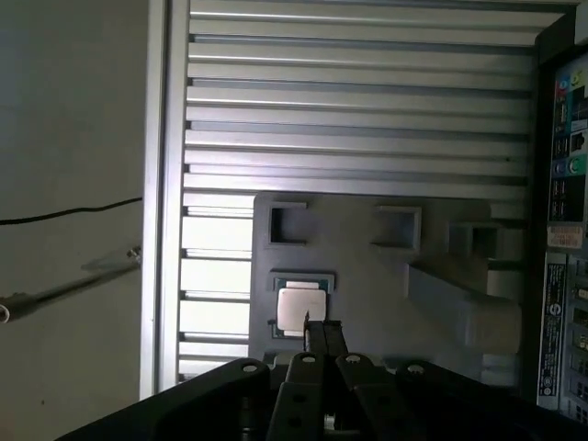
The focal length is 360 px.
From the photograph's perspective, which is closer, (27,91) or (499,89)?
(499,89)

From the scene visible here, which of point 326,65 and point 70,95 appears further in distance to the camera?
point 70,95

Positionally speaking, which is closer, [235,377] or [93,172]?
[235,377]

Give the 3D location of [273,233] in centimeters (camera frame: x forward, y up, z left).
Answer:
(31.0, -0.8, 1.8)

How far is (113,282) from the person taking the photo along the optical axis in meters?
1.164

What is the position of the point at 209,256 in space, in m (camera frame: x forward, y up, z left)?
(0.340, -0.030, 0.080)

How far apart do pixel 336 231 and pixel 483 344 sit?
161 mm

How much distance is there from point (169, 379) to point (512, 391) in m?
0.324

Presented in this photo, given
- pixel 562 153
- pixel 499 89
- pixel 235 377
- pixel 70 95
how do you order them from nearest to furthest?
1. pixel 235 377
2. pixel 562 153
3. pixel 499 89
4. pixel 70 95

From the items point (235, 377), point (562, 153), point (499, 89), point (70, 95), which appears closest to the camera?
point (235, 377)

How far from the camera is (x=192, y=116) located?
334 millimetres

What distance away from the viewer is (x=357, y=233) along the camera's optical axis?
1.087 ft

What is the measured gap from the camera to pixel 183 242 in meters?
0.339

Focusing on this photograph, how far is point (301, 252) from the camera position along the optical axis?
33.2 cm

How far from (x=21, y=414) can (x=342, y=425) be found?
1.537 metres

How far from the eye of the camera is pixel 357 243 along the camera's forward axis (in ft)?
1.088

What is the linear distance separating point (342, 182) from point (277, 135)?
0.074 m

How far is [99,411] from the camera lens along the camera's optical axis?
1189mm

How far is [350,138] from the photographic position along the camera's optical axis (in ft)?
1.095

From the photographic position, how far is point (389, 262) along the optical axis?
332 millimetres

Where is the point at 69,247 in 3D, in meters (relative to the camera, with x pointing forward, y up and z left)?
(1.161, -0.073, 0.727)

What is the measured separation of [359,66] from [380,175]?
10.2 cm

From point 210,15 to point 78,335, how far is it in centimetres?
119.0
